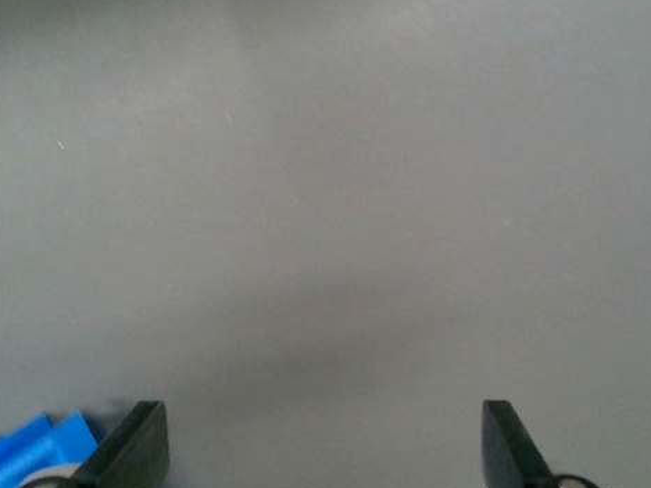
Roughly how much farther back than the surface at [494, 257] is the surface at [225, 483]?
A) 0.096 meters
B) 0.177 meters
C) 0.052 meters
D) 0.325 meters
A
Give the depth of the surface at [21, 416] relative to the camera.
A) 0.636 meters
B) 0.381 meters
A
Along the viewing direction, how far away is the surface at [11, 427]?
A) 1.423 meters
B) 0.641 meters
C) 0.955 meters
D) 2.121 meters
B
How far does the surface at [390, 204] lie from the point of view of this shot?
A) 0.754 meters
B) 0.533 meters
B
